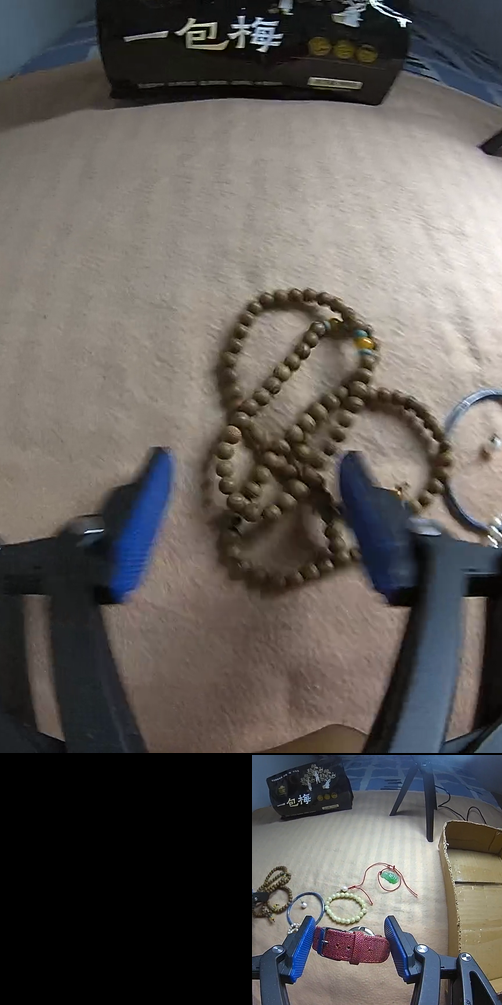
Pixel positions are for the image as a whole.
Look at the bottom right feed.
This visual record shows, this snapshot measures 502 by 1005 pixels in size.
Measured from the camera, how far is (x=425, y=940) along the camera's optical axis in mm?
200

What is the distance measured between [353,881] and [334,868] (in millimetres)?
50

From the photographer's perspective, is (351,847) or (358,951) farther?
(351,847)

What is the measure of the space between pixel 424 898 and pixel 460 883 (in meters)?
0.07

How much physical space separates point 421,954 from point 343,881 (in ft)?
0.69

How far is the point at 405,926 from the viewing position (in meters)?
0.21

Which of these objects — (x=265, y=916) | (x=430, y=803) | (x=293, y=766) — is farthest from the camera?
(x=293, y=766)

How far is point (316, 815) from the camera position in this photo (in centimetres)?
39.7

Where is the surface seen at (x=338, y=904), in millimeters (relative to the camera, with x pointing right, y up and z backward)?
(-61, -39, -242)

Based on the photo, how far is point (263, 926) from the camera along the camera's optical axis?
0.22 m

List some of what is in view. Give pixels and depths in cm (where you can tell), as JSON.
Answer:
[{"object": "red-strapped watch", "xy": [353, 946], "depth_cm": 9.1}, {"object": "blue bangle", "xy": [305, 905]}, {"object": "white pearl strand", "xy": [293, 928]}, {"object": "light tripod", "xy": [429, 790], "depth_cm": 25.6}, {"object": "pale yellow bead bracelet", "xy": [347, 907]}, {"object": "black bag", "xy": [310, 791], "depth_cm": 34.3}]

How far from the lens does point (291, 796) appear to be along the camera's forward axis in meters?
0.34

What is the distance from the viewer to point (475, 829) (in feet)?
0.79

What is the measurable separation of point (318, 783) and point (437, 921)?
408mm

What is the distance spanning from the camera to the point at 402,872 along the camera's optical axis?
0.27 metres

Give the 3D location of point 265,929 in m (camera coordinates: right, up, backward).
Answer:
(-0.196, -0.092, -0.216)

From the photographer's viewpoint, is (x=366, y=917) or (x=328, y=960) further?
(x=366, y=917)

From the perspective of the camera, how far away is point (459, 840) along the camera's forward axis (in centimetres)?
26.5
